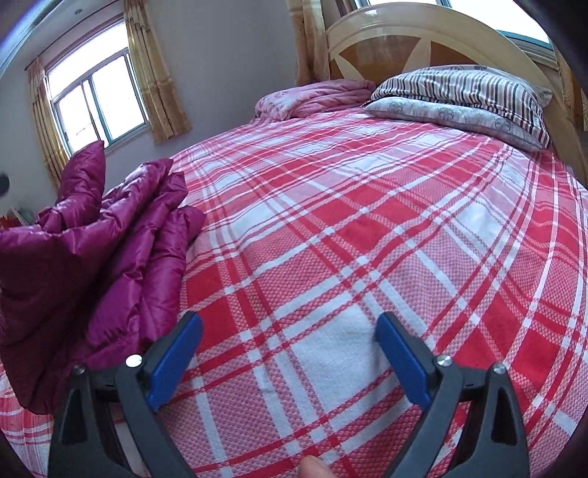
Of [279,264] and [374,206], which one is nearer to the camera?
[279,264]

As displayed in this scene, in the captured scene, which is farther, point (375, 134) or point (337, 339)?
point (375, 134)

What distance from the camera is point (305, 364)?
0.104 m

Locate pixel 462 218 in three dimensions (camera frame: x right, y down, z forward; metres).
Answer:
(0.148, -0.028, 0.146)

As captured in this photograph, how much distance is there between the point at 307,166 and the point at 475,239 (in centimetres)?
24.8

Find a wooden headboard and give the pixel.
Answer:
(403, 40)

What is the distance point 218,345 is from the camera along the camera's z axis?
122 millimetres

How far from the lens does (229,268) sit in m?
0.174

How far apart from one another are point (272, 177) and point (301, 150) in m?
0.131

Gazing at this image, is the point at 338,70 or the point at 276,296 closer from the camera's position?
the point at 276,296

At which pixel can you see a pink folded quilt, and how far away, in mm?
(316,97), 804 mm

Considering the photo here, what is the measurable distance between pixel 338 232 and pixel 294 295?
0.065m

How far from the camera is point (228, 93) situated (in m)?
1.707

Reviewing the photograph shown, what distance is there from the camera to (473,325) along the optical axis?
0.090 metres

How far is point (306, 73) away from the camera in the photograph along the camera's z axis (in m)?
1.133

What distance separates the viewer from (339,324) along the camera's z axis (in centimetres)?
11.5

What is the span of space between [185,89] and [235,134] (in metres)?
1.309

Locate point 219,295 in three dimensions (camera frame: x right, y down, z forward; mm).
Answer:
(-48, 31, 154)

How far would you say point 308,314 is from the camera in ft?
0.409
